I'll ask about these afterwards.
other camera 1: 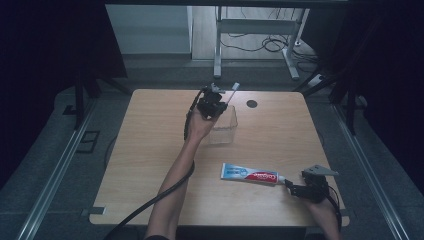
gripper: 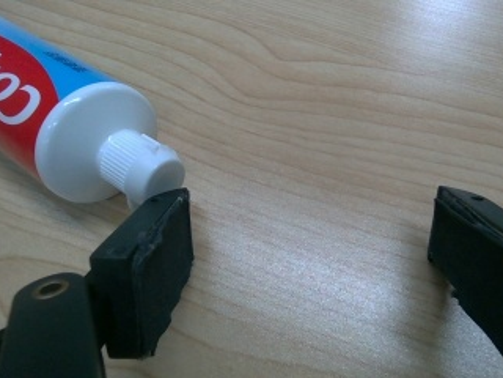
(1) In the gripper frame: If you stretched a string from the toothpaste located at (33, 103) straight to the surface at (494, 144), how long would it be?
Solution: 0.150 metres.
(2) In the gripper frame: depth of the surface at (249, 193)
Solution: 0.119 metres.
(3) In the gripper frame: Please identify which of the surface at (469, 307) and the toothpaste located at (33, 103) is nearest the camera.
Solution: The surface at (469, 307).
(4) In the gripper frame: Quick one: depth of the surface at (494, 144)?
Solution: 0.120 metres.
